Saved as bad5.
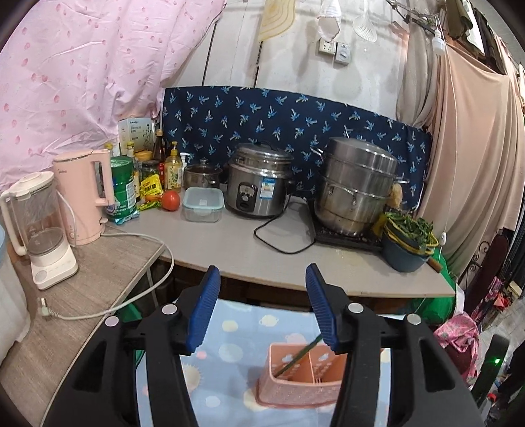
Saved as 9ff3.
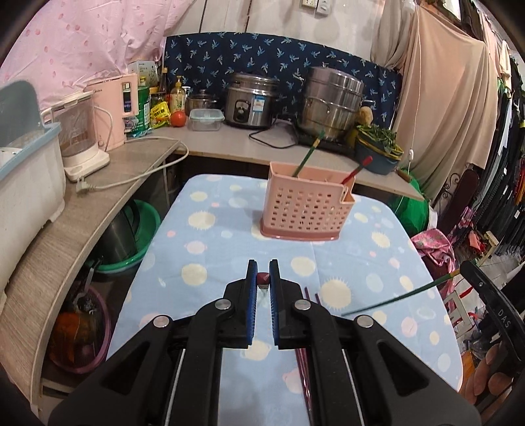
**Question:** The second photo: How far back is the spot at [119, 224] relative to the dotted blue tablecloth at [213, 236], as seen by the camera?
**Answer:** Estimated 9.7 cm.

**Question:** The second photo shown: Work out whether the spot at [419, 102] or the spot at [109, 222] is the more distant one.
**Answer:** The spot at [419, 102] sits farther back.

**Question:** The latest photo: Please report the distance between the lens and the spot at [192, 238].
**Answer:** 39.1 cm, roughly.

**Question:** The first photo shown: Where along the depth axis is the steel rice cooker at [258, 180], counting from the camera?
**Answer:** The steel rice cooker at [258, 180] sits about 71.9 cm away.

